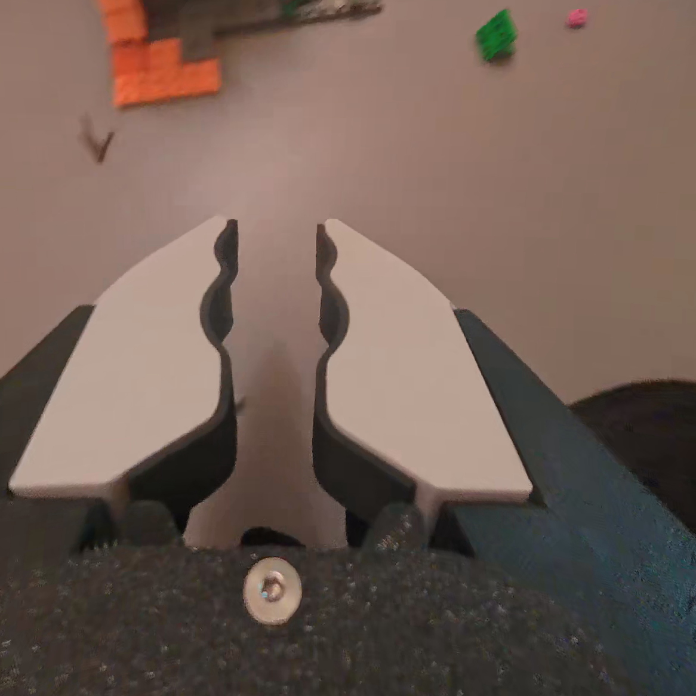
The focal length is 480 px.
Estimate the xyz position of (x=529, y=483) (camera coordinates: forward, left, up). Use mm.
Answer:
(72, -23, -16)

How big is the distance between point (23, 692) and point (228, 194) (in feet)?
0.57

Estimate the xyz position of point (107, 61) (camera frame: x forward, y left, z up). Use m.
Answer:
(0.195, 0.116, 0.137)

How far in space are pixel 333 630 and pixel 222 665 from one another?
11mm

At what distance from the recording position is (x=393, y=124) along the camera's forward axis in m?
0.20

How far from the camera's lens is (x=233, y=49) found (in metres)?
0.20

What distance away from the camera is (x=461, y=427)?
0.254 ft

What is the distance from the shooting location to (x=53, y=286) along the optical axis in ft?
0.59

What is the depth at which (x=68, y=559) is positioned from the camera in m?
0.06

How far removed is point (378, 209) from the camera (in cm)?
19.3

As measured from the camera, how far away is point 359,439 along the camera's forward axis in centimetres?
7.4

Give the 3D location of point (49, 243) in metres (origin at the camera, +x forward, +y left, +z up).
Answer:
(0.182, 0.126, 0.044)

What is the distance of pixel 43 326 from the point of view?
17.8 cm

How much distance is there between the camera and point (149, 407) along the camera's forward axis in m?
0.07
